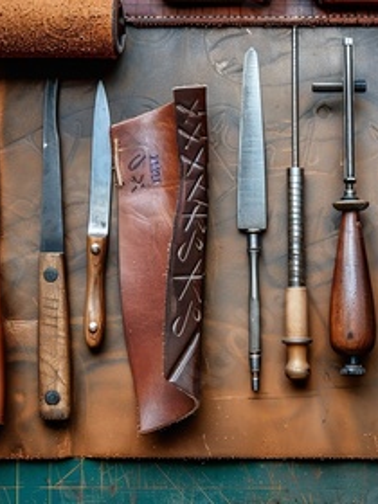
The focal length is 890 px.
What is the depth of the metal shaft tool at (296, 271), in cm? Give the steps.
Edges: (296, 26), (296, 381)
Real size across the view ≈ 21.5 cm
Size in pixels = 381 - 26 = 355 px
Distance from the camera = focal length · real size / size in pixels = 890 · 21.5 / 355 = 53.9 cm
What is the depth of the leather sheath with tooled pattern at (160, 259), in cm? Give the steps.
Edges: (158, 107), (158, 431)
Real size across the view ≈ 19.7 cm
Size in pixels = 431 - 107 = 324 px
Distance from the camera = focal length · real size / size in pixels = 890 · 19.7 / 324 = 54.1 cm
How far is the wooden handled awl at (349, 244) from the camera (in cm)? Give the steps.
Edges: (343, 40), (358, 376)
Real size across the view ≈ 20.1 cm
Size in pixels = √((358 - 343)² + (376 - 40)²) = 336 px
Distance from the camera = focal length · real size / size in pixels = 890 · 20.1 / 336 = 53.2 cm
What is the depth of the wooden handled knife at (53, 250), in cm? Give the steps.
Edges: (55, 78), (53, 422)
Real size across the view ≈ 21.1 cm
Size in pixels = √((55 - 53)² + (422 - 78)²) = 344 px
Distance from the camera = focal length · real size / size in pixels = 890 · 21.1 / 344 = 54.6 cm
